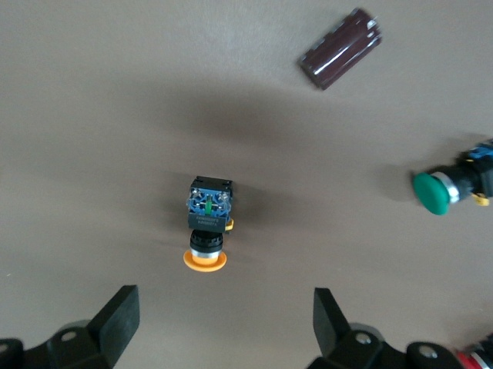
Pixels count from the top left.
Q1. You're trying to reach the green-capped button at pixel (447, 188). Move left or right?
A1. Looks like right.

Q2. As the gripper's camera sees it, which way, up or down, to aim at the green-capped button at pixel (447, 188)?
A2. The gripper should go up.

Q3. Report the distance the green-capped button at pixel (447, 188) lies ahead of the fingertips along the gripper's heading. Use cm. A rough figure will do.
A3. Still 8cm.

